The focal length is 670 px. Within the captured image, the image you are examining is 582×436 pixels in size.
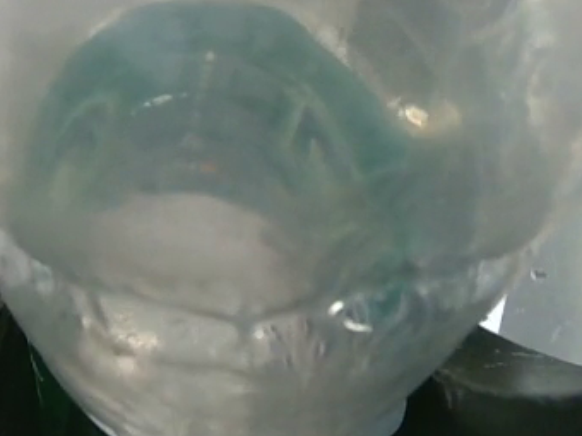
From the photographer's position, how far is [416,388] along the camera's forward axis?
8.3 cm

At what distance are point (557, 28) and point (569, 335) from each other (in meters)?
0.195

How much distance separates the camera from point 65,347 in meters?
0.096

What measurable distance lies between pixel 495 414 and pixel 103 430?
0.056 metres

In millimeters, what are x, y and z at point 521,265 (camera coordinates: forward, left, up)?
(448, -142, -29)

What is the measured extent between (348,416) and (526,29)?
40.4 centimetres

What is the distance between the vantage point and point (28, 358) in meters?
0.099

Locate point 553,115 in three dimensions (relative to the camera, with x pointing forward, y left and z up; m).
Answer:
(0.455, -0.169, 0.068)

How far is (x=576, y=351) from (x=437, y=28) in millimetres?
218

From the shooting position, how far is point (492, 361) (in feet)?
0.275

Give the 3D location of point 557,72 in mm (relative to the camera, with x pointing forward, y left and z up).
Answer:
(451, -171, 95)

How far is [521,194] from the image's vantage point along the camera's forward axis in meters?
0.451

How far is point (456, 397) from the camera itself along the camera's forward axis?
0.071 metres

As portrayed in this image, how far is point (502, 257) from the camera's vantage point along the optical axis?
17.62 inches

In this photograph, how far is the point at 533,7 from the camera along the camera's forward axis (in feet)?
1.441

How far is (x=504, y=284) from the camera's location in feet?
1.462
